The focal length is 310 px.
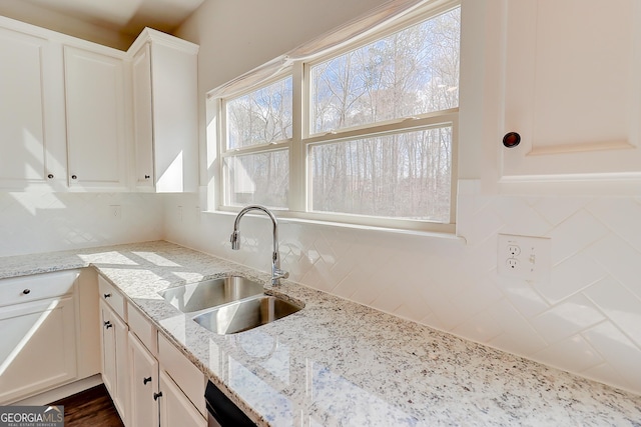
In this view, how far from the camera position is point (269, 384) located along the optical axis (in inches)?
29.1

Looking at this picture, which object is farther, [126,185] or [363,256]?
[126,185]

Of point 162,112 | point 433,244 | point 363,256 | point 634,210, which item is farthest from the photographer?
point 162,112

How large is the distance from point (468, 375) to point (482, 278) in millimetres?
286

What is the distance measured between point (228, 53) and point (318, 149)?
987mm

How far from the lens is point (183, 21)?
2.40 meters

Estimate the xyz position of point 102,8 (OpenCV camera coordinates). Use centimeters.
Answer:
(-156, -147, 219)

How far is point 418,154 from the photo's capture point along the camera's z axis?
1173 millimetres

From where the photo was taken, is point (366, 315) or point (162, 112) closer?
point (366, 315)

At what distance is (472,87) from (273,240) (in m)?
1.04

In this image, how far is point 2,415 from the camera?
5.68 feet

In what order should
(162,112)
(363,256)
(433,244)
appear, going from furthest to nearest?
(162,112) → (363,256) → (433,244)

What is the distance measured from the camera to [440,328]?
1028 millimetres

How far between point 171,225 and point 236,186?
3.24 ft

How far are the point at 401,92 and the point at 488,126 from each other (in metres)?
0.66

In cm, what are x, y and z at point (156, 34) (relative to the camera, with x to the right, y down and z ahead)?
(-108, -118, 202)

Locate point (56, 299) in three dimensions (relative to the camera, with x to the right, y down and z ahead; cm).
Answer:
(-164, 54, 190)

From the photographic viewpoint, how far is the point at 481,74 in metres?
0.91

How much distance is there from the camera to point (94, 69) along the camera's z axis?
7.09 feet

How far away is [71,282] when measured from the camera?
1946 mm

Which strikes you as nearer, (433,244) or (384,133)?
(433,244)

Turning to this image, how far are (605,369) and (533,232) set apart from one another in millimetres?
356

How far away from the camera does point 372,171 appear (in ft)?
4.37
